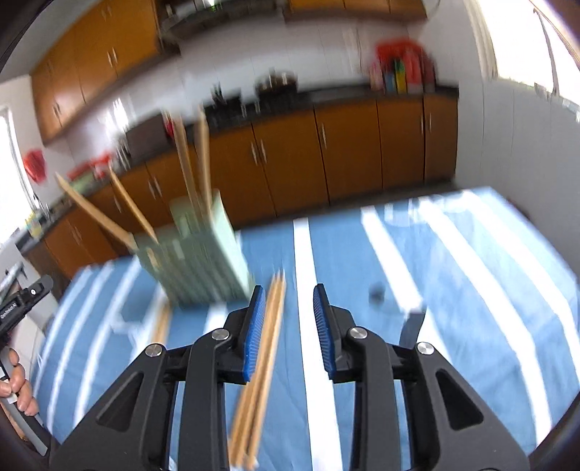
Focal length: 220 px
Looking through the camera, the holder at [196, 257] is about 242 millimetres away.
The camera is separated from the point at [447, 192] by 1393 millimetres.
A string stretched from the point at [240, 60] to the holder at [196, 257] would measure 1752 millimetres.
